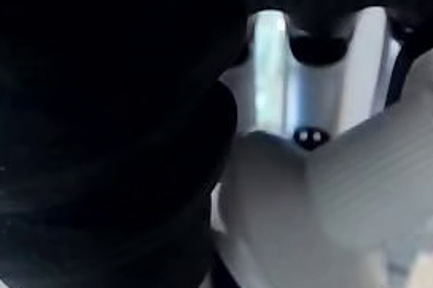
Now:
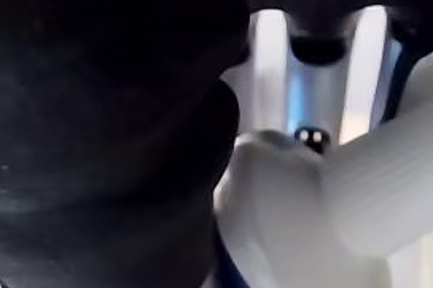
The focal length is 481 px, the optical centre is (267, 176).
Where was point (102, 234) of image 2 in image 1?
on the gripper
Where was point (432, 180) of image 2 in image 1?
moved
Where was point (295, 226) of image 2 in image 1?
moved
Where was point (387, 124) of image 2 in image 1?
on the gripper
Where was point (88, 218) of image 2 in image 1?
on the gripper
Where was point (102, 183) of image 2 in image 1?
on the gripper
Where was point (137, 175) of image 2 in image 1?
on the gripper
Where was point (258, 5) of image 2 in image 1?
on the gripper
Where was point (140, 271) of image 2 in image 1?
on the gripper
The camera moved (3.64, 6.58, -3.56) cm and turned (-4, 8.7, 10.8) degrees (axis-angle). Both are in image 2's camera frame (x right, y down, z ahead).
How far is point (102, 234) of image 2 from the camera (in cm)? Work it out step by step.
Same point in image 1: it moves with the camera, so can't triangulate
Depth ≈ 6.2 cm
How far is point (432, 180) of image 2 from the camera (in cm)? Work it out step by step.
Same point in image 1: it moved, so can't triangulate
Depth ≈ 8.0 cm
